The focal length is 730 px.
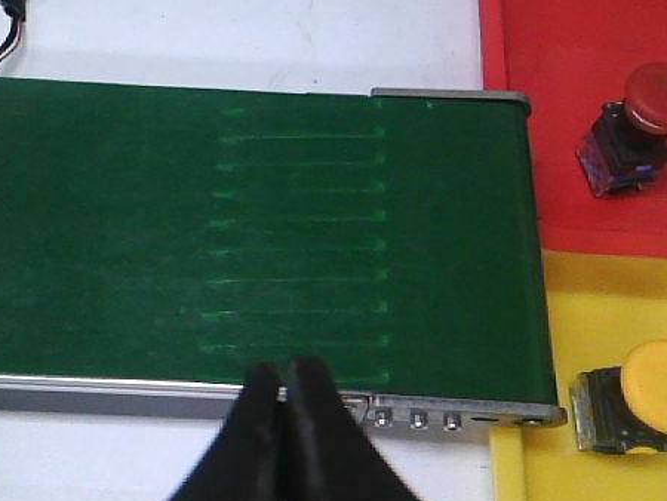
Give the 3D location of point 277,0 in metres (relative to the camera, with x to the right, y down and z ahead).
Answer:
(-0.036, -0.164, 0.473)

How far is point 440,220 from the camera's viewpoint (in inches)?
13.29

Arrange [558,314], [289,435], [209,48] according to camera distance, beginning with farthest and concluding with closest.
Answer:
[209,48] → [558,314] → [289,435]

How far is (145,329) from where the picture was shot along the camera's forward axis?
30.7cm

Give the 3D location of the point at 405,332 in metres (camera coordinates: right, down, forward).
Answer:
(0.030, 0.035, 0.315)

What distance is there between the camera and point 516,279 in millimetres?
329

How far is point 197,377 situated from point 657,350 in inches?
7.41

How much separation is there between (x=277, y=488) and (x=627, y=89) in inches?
13.38

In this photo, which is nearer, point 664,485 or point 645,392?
point 645,392

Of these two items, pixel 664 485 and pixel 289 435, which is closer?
pixel 289 435

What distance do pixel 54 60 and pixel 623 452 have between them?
1.251 feet

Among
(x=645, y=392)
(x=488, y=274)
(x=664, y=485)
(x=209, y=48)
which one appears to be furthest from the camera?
(x=209, y=48)

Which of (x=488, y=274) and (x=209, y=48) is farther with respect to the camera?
(x=209, y=48)

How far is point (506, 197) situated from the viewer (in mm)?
345

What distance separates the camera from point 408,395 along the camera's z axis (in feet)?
0.997

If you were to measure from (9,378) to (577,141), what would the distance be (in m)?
0.335

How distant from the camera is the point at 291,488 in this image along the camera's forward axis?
0.091 m

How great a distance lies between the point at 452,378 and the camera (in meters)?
0.308

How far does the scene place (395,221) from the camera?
1.101ft

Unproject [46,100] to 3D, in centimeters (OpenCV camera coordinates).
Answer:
(-14.0, -7.3, 34.6)

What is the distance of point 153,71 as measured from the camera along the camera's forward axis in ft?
1.455

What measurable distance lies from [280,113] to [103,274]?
0.377ft

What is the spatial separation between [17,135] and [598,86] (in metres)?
0.340
